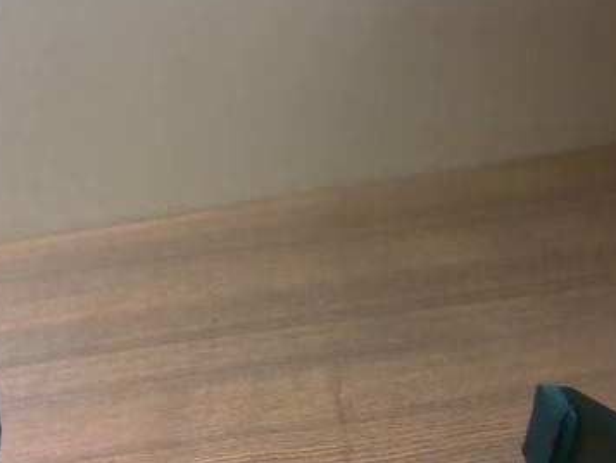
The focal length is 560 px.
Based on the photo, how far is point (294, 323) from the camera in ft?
1.403

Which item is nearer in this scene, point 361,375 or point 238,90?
point 361,375

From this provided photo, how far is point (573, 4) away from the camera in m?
0.592

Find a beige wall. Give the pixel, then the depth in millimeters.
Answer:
(211, 54), 553 millimeters

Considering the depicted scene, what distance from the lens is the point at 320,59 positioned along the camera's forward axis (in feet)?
1.884

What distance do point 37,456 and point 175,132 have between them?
34.9cm

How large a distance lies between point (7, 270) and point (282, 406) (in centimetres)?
35.1

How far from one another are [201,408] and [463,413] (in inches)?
6.29

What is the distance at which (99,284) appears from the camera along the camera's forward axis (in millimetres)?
504

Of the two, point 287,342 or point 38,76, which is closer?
point 287,342

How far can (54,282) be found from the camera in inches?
20.28

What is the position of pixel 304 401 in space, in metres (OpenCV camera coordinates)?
(-0.003, 0.106, 0.356)

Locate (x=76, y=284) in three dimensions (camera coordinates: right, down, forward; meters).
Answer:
(-0.214, 0.049, 0.507)

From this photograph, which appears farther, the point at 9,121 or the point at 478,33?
the point at 478,33

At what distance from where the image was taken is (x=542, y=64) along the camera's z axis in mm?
617

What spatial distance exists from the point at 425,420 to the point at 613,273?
0.214 m

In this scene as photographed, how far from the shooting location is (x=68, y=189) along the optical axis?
59.3 centimetres

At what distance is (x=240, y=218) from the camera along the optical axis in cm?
59.5
